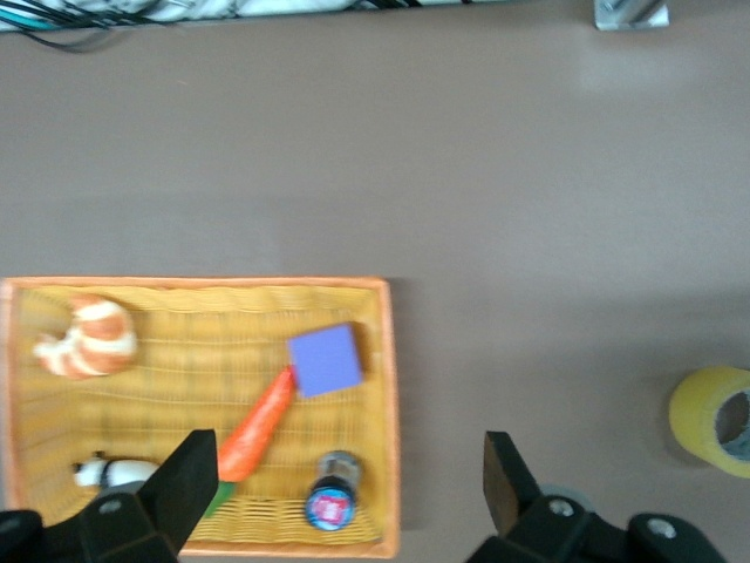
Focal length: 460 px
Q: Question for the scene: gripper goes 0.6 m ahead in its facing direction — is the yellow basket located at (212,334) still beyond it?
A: no
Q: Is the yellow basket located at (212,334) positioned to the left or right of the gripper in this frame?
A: left
